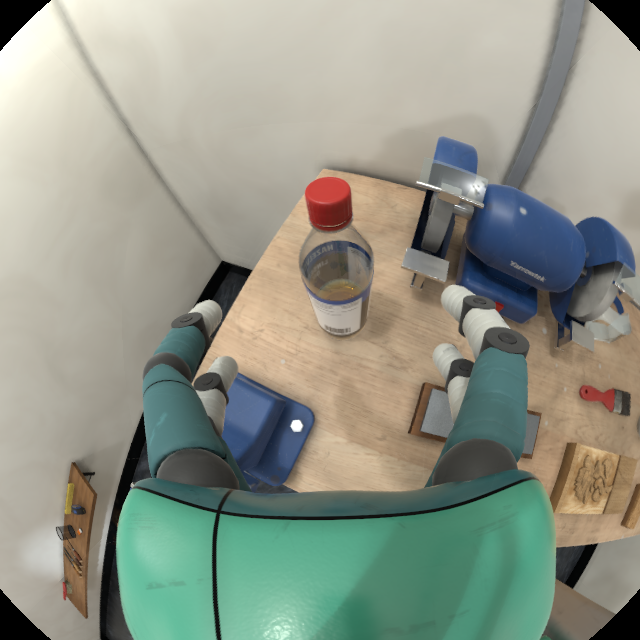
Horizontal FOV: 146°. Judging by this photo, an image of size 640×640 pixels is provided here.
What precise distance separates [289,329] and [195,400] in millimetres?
332

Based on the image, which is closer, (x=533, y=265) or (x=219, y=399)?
(x=219, y=399)

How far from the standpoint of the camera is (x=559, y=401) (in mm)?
282

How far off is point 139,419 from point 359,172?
1604 millimetres

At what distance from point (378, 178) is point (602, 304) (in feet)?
1.70

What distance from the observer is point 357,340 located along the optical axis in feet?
1.23

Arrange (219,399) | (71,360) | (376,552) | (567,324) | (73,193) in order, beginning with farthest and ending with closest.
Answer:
(71,360)
(73,193)
(567,324)
(219,399)
(376,552)

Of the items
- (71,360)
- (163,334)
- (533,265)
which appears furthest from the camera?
(163,334)

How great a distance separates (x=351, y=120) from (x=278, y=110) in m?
0.17

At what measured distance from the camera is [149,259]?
952mm

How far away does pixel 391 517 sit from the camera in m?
0.03

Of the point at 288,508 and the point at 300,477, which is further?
the point at 300,477

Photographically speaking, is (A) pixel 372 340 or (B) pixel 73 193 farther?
(B) pixel 73 193

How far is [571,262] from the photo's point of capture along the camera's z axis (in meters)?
0.20

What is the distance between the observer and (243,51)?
0.933ft

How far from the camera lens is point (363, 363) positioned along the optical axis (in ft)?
1.18

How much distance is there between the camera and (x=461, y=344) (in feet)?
1.15

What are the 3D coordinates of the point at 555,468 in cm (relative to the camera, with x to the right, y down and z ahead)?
(40.3, 25.4, 24.0)

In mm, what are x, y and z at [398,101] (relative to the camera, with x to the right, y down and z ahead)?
(142, -396, 320)

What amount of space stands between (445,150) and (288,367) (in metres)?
0.36

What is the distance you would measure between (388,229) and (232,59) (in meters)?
0.52

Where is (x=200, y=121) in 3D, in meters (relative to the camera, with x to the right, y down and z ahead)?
(-0.339, -0.563, 0.500)

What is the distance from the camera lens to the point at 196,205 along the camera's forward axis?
0.95m
